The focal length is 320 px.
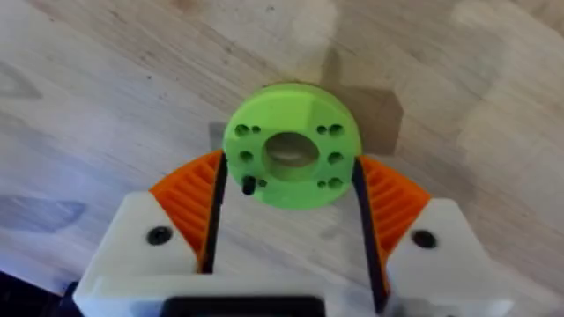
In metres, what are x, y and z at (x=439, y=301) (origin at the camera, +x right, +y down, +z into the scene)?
(0.055, 0.053, 0.115)

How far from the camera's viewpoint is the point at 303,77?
0.659ft

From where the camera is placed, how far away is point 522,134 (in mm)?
201

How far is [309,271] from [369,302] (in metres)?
0.07

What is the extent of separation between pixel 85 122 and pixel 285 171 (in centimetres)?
15.3

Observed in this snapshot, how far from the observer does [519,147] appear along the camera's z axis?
20.5cm

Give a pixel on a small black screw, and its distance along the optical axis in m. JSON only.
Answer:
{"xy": [249, 186], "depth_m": 0.210}

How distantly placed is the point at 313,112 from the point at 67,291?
341mm

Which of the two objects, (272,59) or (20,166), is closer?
(272,59)

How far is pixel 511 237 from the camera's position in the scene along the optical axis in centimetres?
24.1

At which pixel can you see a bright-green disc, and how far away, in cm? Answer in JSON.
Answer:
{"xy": [291, 145], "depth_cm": 22.4}

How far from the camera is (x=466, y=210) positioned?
234 mm

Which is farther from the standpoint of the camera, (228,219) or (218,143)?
(228,219)

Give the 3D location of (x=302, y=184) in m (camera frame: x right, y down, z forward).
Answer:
(0.011, 0.021, 0.219)

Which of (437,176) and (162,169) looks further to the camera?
(162,169)

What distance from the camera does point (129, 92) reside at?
0.22 m

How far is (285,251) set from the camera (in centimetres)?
27.7

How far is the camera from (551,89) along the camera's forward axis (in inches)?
7.33
